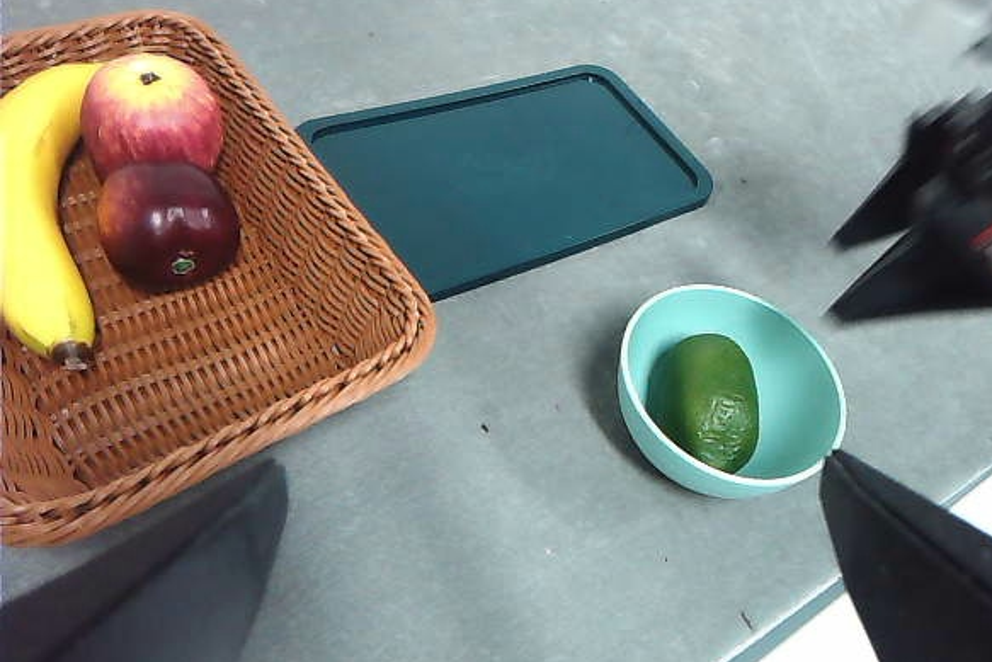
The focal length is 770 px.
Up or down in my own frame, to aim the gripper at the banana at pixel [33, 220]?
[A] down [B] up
[A]
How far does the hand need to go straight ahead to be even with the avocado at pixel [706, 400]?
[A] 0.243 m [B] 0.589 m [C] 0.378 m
[A]
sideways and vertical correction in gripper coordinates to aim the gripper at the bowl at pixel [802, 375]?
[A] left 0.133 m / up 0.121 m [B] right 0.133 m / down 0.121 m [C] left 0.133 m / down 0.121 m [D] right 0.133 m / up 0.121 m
[B]
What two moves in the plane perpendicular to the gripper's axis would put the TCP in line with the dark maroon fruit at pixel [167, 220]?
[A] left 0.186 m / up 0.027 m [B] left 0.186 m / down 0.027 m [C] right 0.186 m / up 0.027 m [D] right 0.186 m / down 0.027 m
[B]
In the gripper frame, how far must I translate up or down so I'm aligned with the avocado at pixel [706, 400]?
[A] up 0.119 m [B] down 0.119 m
[B]
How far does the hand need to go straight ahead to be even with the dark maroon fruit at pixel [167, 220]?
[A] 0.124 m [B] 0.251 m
[B]
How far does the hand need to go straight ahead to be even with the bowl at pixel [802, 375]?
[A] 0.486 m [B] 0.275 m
[B]
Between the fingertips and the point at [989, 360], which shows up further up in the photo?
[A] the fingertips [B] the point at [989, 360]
[B]
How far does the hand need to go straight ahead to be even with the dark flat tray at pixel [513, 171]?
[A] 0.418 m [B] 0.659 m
[A]
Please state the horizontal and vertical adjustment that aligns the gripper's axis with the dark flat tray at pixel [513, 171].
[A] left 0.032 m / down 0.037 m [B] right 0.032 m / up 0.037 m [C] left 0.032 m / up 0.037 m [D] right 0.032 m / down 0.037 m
[A]
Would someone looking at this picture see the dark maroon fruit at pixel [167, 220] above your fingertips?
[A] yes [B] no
[A]
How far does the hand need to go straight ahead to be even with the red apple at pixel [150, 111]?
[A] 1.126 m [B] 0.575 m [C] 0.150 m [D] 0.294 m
[D]
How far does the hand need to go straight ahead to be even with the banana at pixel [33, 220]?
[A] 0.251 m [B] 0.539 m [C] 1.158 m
[A]
